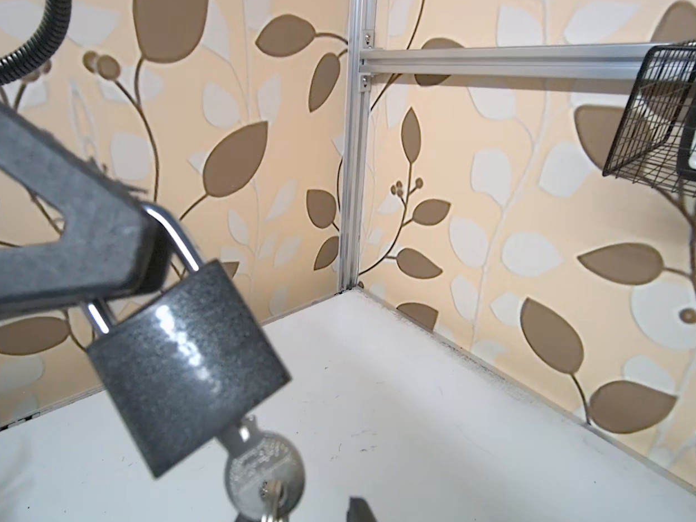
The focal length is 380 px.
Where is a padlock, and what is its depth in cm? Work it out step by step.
Location: (187, 364)
Endpoints: (98, 374), (235, 288)
Size in pixels = √((235 - 98)² + (374 - 288)²) = 162 px
Real size ≈ 3.1 cm
Depth = focal length × real size / size in pixels = 380 × 3.1 / 162 = 7.3 cm
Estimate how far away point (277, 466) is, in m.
0.08
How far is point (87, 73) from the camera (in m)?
0.48
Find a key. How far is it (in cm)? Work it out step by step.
Location: (265, 460)
Endpoints: (225, 472), (302, 461)
Size in pixels = √((302 - 225)² + (472 - 461)²) = 78 px
Real size ≈ 1.6 cm
Depth = focal length × real size / size in pixels = 380 × 1.6 / 78 = 7.8 cm
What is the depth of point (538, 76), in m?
0.46
